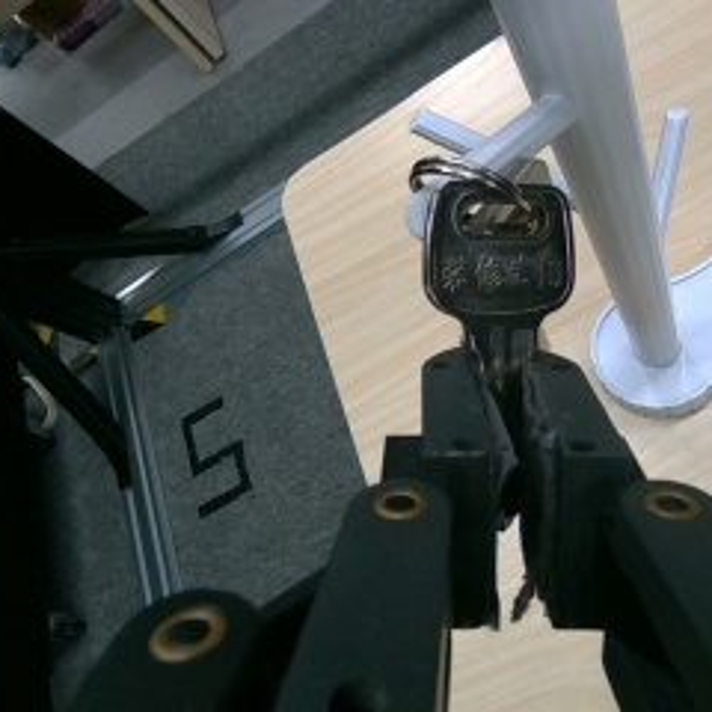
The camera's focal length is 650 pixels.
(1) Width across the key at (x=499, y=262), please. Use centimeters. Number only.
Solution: 2.6
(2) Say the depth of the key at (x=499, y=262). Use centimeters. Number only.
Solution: 11.4
